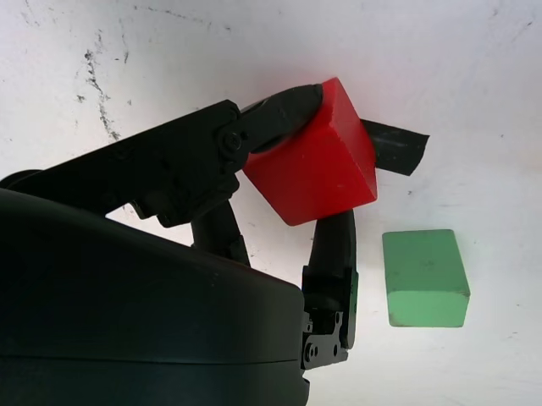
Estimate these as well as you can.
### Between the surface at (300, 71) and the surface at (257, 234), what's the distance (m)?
That's roughly 0.123 metres.

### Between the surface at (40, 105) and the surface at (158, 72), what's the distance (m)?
That's roughly 0.085 metres.

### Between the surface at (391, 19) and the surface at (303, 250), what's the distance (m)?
That's roughly 0.161 metres.

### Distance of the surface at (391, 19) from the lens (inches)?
That's 5.8 inches.

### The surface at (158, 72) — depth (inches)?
The surface at (158, 72) sits about 6.7 inches away.

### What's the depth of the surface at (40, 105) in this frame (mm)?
I'd say 197 millimetres.

